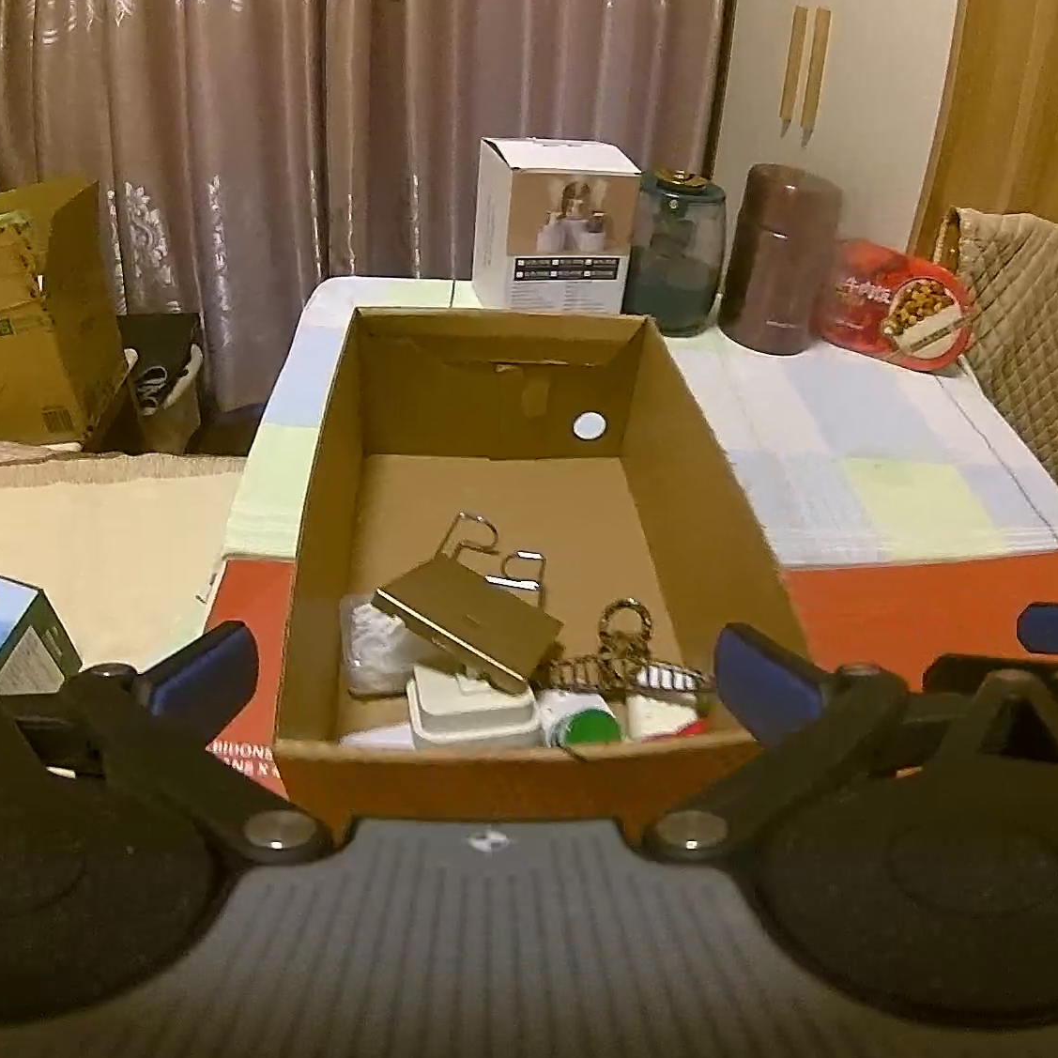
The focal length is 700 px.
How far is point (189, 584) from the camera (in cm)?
76.1
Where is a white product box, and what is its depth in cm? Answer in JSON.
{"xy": [553, 237], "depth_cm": 64.8}
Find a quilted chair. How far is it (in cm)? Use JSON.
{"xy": [1041, 313], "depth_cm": 76.5}
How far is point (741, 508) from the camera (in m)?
0.333
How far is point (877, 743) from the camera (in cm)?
7.4
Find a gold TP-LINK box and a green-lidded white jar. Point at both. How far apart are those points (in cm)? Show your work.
Gold TP-LINK box: pixel (474, 621), depth: about 35.2 cm
Green-lidded white jar: pixel (581, 718), depth: about 32.4 cm
Gap across the image: about 6.8 cm
Depth gap = 35.2 - 32.4 = 2.8 cm
Straight-line distance = sqrt(gap across the image^2 + depth gap^2) = sqrt(6.8^2 + 2.8^2) = 7.4 cm
